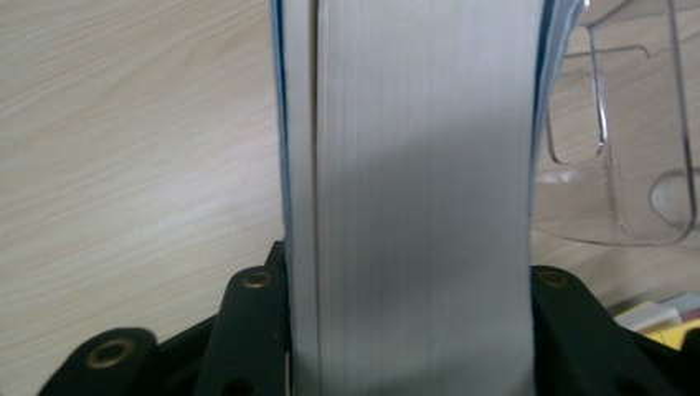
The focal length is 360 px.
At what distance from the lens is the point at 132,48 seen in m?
0.280

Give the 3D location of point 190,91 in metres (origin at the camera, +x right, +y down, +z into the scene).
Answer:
(-0.127, -0.085, 0.283)

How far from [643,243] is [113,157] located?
1.455 feet

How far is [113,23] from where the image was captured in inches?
10.99

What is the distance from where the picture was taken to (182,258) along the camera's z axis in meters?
0.282

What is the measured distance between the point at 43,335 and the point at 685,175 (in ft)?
1.784

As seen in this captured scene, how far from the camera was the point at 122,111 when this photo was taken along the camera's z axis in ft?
0.917

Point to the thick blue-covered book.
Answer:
(411, 190)

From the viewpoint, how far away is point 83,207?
0.278m

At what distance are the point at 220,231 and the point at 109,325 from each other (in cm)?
11.4

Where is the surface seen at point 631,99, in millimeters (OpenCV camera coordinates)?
(241, -84, 304)

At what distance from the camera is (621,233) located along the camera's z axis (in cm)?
30.3

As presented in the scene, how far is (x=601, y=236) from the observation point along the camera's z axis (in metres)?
0.302

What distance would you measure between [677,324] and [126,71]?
44.5 centimetres

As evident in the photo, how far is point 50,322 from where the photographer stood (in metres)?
0.277
